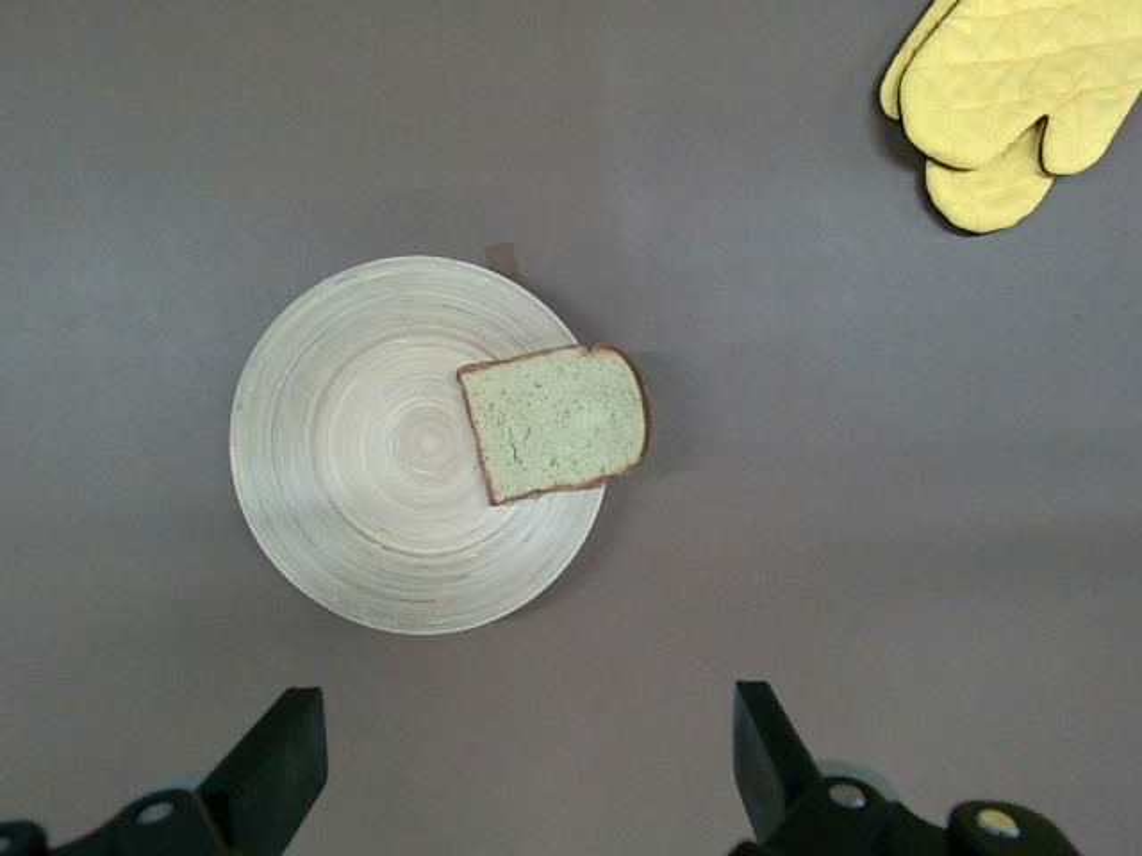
> Where in 3D space is the bread, relative to the camera? Use the camera axes x right, y down, z forward and give the answer in cm.
-1.5, -1.1, 53.2
